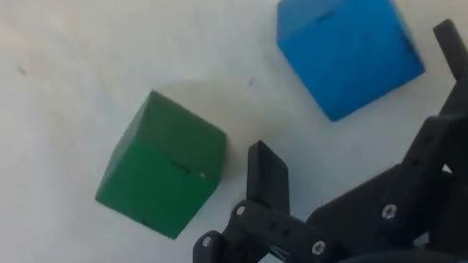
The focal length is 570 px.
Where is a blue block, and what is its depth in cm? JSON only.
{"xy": [344, 38], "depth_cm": 24.7}
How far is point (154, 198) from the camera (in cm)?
29.9
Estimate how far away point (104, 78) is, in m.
0.32
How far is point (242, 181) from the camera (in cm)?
35.6
